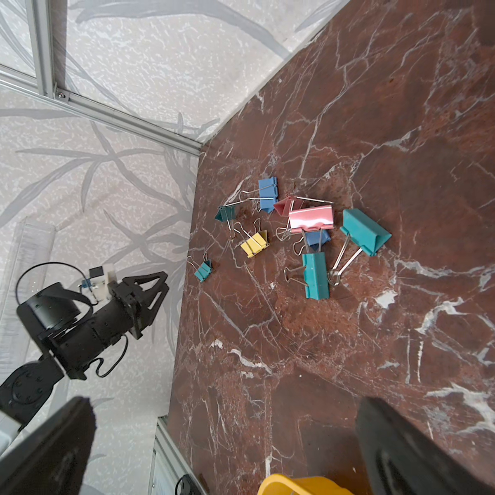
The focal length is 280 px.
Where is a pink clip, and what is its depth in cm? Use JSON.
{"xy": [308, 219], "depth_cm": 33.8}
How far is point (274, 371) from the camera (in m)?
0.392
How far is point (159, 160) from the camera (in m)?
0.806
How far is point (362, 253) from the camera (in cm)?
30.0
